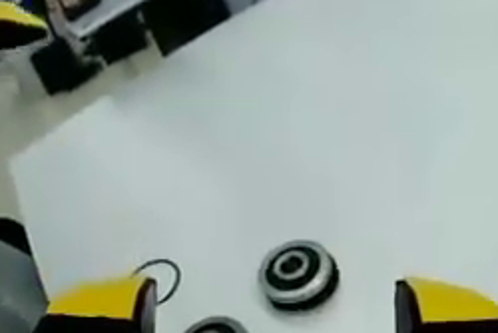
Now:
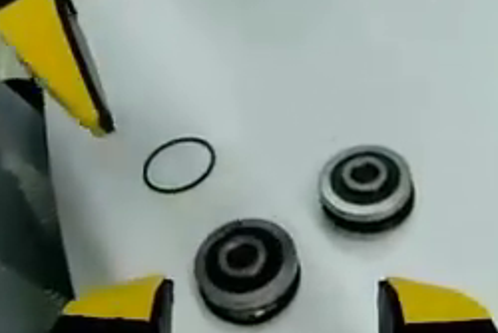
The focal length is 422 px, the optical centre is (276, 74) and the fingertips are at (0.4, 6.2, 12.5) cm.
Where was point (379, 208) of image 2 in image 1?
[309, 288]
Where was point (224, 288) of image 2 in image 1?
out of view
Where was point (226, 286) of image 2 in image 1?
out of view
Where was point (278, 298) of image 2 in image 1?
out of view
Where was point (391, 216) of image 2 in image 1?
[320, 292]
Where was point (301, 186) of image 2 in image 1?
[247, 283]
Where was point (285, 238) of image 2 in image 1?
[239, 327]
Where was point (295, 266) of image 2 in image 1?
out of view
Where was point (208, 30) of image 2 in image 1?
[156, 157]
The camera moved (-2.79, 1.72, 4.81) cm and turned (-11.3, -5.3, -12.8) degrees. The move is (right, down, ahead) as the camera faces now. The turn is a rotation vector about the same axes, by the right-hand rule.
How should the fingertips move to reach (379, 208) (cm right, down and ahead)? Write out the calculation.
Match in image 1: (309, 288)
Lens distortion: too large to triangulate
Estimated depth ≈ 16.3 cm
Right of the camera ≈ 4.2 cm
Down from the camera ≈ 5.5 cm
Offset = (right, down, depth) - fingertips = (4.2, 5.5, 16.3) - (0.4, 6.2, 12.5) = (3.8, -0.7, 3.8) cm
If I closed now, would that point be between the fingertips? no
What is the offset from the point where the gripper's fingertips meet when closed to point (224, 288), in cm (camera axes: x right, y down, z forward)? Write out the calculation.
Match in image 1: out of view, so can't triangulate
Estimated depth ≈ 14.3 cm
Right of the camera ≈ -2.0 cm
Down from the camera ≈ 8.0 cm
Offset = (right, down, depth) - fingertips = (-2.0, 8.0, 14.3) - (0.4, 6.2, 12.5) = (-2.4, 1.8, 1.8) cm
If I closed now, would that point be between the fingertips? no
